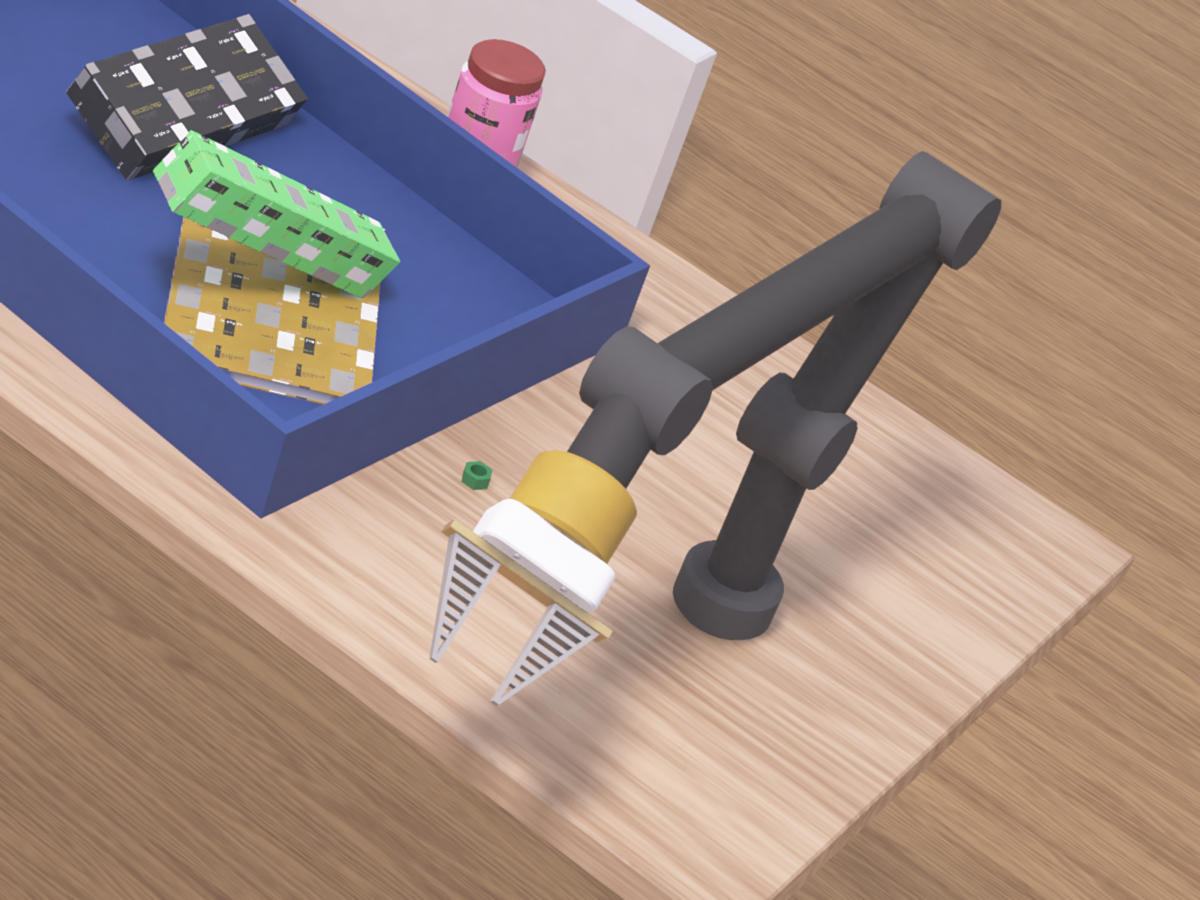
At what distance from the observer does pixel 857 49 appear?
14.850 ft

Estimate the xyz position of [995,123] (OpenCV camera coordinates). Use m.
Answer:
(0.607, -0.501, 4.472)

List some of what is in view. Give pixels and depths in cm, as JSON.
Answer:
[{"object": "nut", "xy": [476, 475], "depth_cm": 205.2}]

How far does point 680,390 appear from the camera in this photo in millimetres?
1736

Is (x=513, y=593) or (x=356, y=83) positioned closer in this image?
(x=513, y=593)

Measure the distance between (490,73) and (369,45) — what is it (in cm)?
176.5

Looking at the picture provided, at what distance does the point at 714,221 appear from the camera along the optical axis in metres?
4.009

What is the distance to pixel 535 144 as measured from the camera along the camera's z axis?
12.794 ft

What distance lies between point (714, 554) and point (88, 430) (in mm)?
435

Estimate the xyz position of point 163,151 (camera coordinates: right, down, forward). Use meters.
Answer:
(-0.331, -0.226, 2.208)

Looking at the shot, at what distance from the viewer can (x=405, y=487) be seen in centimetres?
203.5

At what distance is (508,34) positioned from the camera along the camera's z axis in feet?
12.653

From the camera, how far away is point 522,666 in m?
1.703

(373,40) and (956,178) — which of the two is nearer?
(956,178)

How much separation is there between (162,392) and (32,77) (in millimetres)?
424

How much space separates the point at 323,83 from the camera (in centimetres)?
234.6

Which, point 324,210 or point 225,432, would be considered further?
point 324,210

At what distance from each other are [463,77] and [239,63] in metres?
0.177
